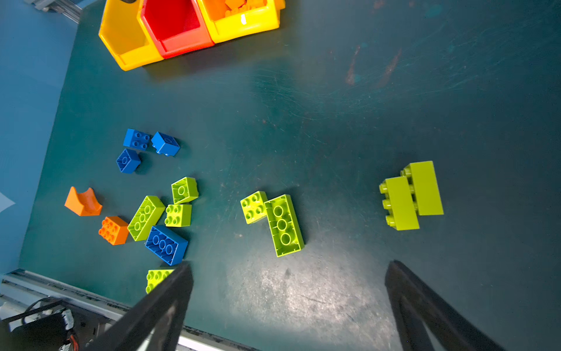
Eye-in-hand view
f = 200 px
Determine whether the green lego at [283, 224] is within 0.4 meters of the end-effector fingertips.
Yes
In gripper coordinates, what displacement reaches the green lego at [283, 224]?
Right 0.006 meters, down 0.091 meters, forward 0.129 meters
